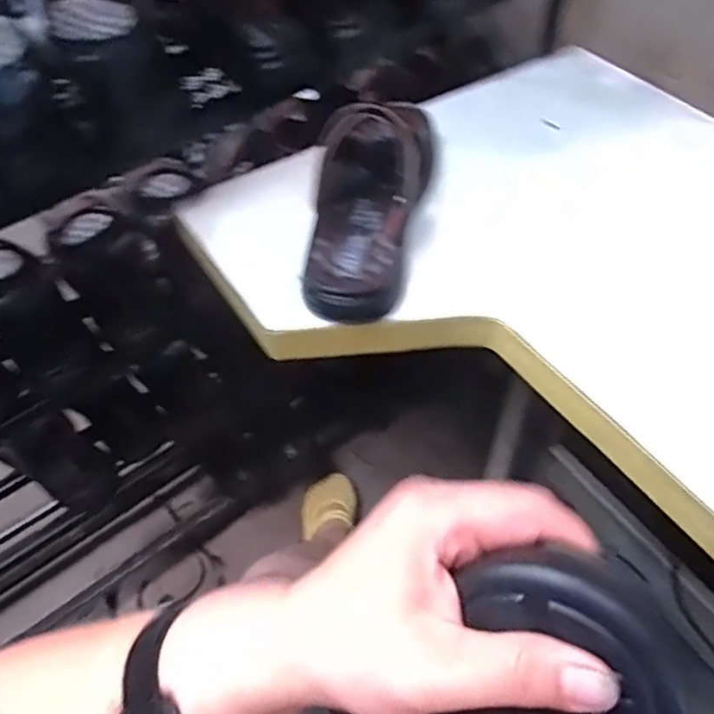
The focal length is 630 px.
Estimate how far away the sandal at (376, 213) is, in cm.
54.1
